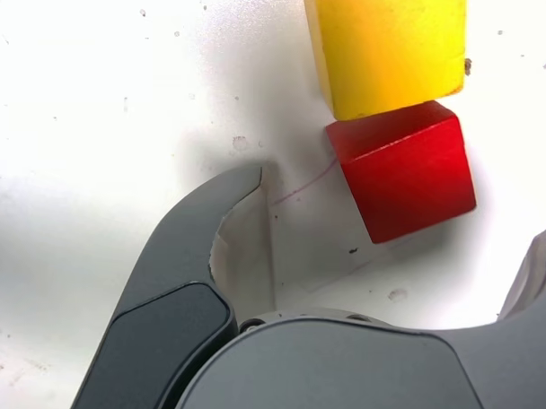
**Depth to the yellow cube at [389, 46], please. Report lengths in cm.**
10.1

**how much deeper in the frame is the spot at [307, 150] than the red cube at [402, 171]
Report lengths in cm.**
3.9

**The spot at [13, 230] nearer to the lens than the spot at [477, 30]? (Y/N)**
N

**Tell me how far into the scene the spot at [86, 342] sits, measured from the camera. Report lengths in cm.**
23.2

